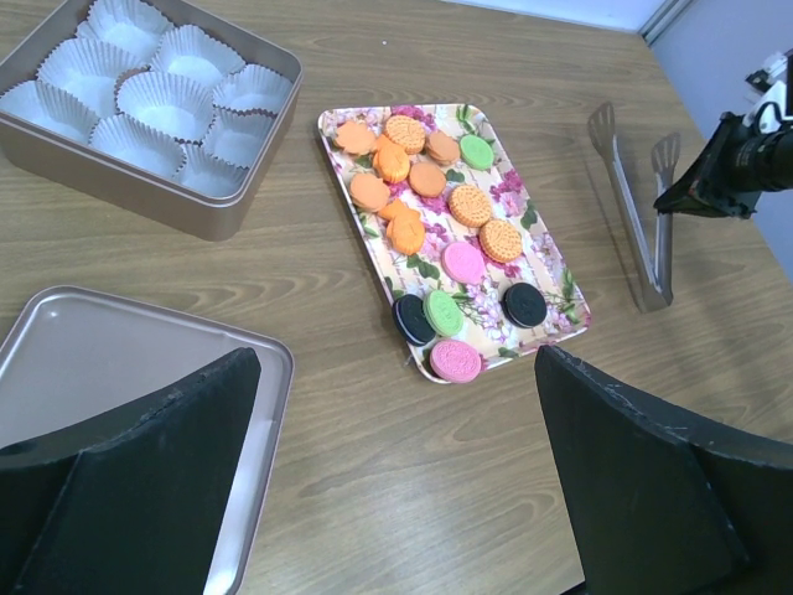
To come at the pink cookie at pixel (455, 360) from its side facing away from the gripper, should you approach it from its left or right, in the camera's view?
right
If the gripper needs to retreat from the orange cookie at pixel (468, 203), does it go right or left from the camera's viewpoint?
left
